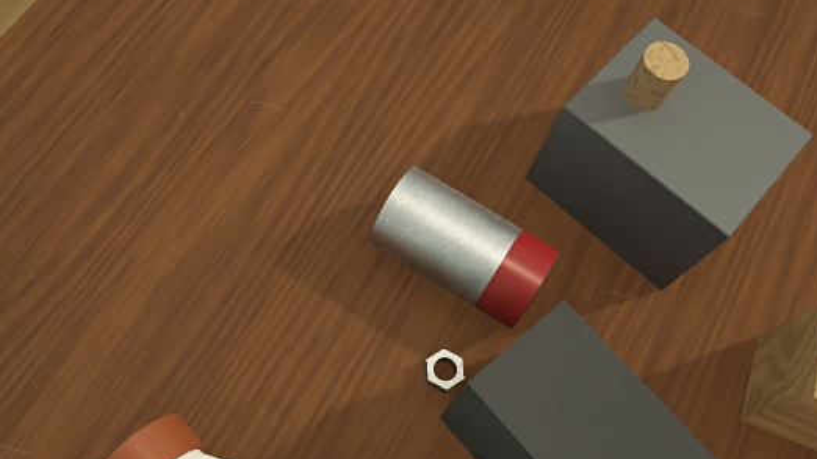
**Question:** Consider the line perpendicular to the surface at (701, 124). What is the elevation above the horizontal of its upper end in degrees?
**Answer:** 90 deg

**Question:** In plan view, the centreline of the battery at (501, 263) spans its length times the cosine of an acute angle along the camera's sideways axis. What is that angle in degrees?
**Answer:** 32 deg

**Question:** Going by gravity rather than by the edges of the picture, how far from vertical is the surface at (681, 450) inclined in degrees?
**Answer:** 90 deg

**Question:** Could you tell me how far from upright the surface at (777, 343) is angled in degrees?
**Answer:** 0 deg

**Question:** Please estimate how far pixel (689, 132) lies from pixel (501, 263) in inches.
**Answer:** 3.1 in

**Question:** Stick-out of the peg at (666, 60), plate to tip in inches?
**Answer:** 0.7 in

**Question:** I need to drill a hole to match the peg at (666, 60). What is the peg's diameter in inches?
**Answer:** 0.6 in

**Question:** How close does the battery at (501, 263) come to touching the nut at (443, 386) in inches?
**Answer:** 0.7 in

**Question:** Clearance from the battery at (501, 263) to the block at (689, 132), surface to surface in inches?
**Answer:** 1.0 in

